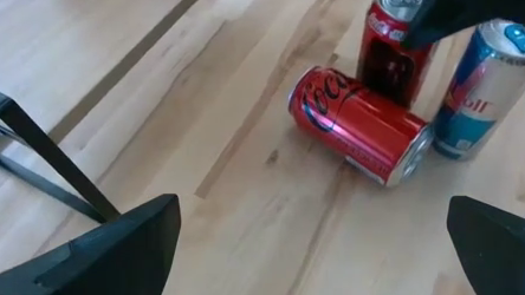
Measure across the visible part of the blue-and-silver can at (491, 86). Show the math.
Actual span ~ 5.0 cm
Opposite edges: (459, 64), (515, 102)
Span in the image = sqrt((515 - 459)**2 + (102 - 64)**2) = 68 px
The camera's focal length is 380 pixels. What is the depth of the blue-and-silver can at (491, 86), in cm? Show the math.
Depth = focal length * actual span / span in the image = 380 * 5.0 / 68 = 27.9 cm
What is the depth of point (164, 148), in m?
0.386
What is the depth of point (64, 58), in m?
0.253
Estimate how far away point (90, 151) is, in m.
0.387
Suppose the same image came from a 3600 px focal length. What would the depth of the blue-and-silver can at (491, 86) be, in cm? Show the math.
Depth = focal length * actual span / span in the image = 3600 * 5.0 / 68 = 264.7 cm
